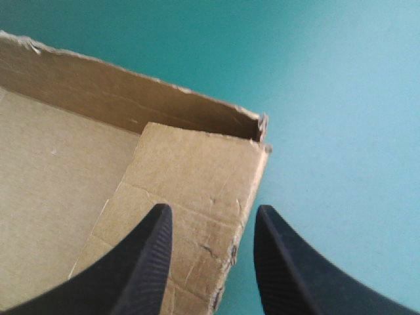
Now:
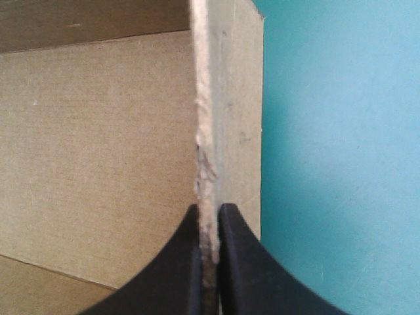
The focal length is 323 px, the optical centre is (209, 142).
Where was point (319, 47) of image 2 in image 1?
[282, 98]
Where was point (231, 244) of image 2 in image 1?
on the gripper
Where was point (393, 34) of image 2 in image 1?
[341, 97]
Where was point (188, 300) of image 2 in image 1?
on the gripper
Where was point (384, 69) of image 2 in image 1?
[333, 123]
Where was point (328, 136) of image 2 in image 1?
[283, 174]
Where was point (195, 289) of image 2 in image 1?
on the gripper
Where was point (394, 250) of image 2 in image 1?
hidden
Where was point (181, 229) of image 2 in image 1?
on the gripper
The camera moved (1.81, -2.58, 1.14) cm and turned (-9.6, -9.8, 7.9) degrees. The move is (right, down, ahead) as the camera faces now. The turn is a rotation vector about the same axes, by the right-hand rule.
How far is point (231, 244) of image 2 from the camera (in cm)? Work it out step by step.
In image 1: it moves with the camera, so can't triangulate
Depth by eye ~ 8.9 cm
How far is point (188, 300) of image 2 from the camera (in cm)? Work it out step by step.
In image 1: it moves with the camera, so can't triangulate
Depth by eye ~ 6.3 cm
